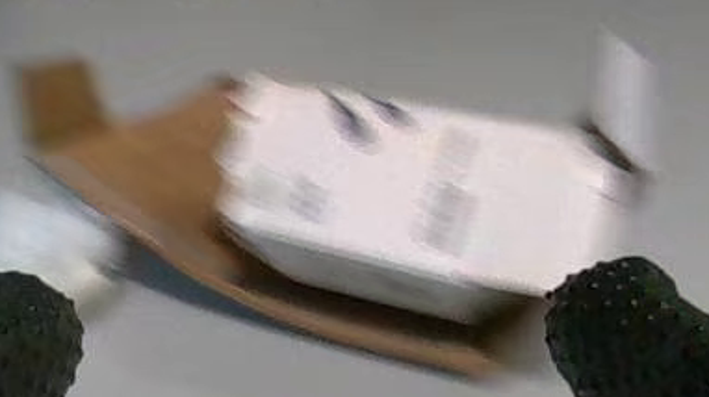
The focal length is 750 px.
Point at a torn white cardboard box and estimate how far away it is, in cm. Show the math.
Pixel: (438, 212)
Endpoints: (221, 215), (649, 166)
Size in pixels = sqrt((649 - 221)^2 + (215 - 166)^2) = 431 px
Actual size ≈ 12.4 cm
Depth = focal length * actual size / size in pixels = 750 * 12.4 / 431 = 21.6 cm
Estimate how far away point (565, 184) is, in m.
0.21
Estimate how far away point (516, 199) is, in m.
0.21
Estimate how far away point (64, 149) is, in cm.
25.9
